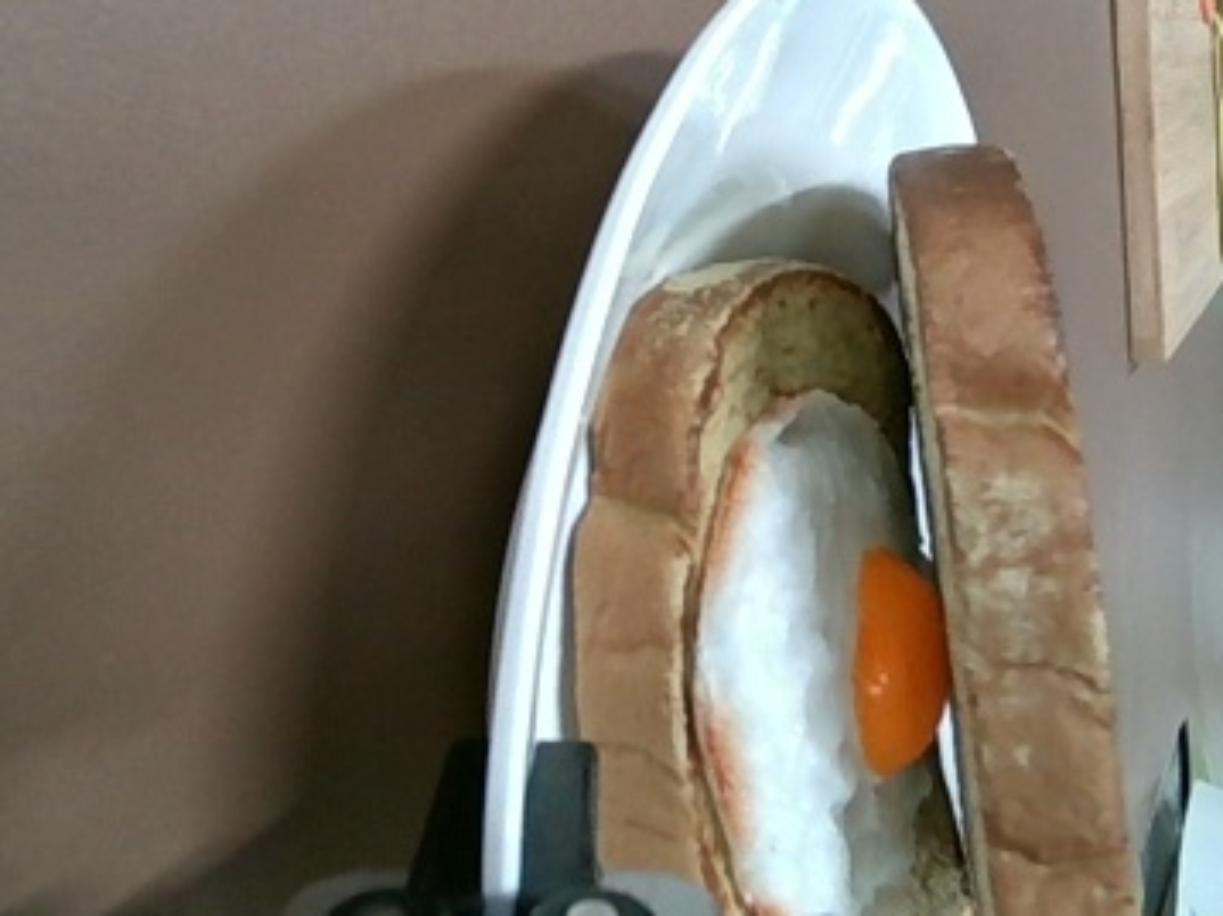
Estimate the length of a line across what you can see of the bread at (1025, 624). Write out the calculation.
True size: about 1.9 cm
Opposite edges: (951, 634), (1100, 614)
Size in pixels = sqrt((1100 - 951)^2 + (634 - 614)^2) = 150 px
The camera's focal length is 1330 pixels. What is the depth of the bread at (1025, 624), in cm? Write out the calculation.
Distance = focal length * true size / size in pixels = 1330 * 1.9 / 150 = 16.8 cm
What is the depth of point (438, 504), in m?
0.178
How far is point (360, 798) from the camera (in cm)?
16.4
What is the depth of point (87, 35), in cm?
13.1
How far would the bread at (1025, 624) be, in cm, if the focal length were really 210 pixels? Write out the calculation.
Distance = focal length * true size / size in pixels = 210 * 1.9 / 150 = 2.7 cm
